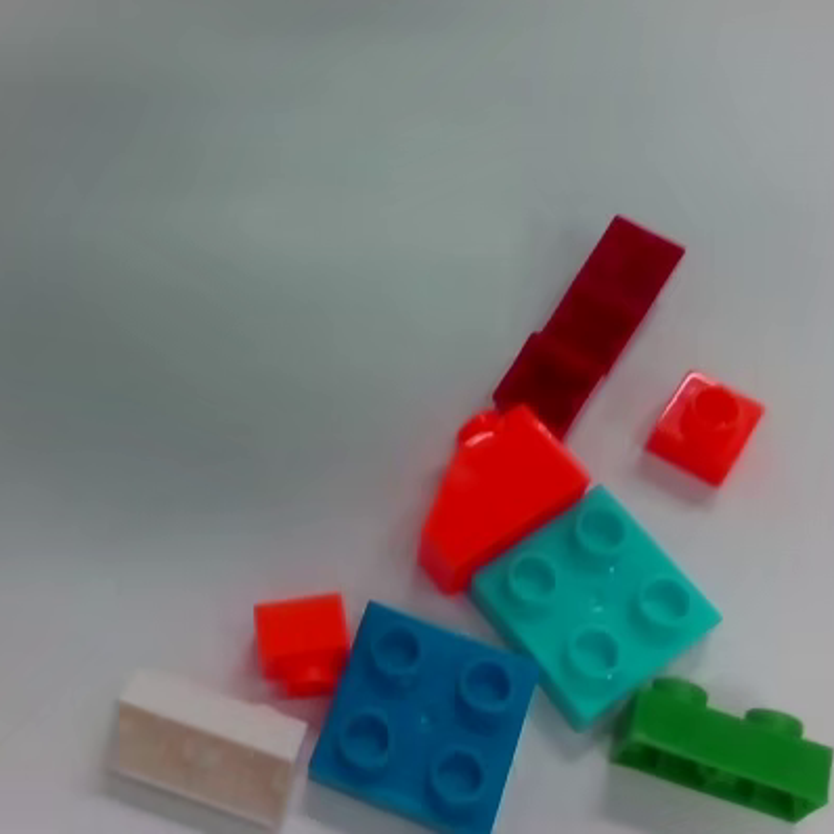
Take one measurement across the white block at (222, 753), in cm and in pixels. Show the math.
Physical size ≈ 3.1 cm
Edge pixels: (116, 714), (293, 779)
Apparent size = √((293 − 116)² + (779 − 714)²) = 189 px
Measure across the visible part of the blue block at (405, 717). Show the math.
Physical size ≈ 3.0 cm
Edge pixels: (336, 692), (511, 757)
Apparent size = √((511 − 336)² + (757 − 692)²) = 187 px
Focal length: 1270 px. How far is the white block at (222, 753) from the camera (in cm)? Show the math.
Depth = focal length × physical size / apparent size = 1270 × 3.1 / 189 = 20.8 cm
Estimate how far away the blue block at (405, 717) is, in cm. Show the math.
Depth = focal length × physical size / apparent size = 1270 × 3.0 / 187 = 20.4 cm
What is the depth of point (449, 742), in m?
0.211
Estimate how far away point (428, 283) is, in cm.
26.5
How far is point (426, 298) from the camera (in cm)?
26.3
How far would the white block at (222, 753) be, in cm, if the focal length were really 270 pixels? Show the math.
Depth = focal length × physical size / apparent size = 270 × 3.1 / 189 = 4.4 cm
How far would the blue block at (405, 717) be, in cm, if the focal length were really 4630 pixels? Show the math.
Depth = focal length × physical size / apparent size = 4630 × 3.0 / 187 = 74.3 cm
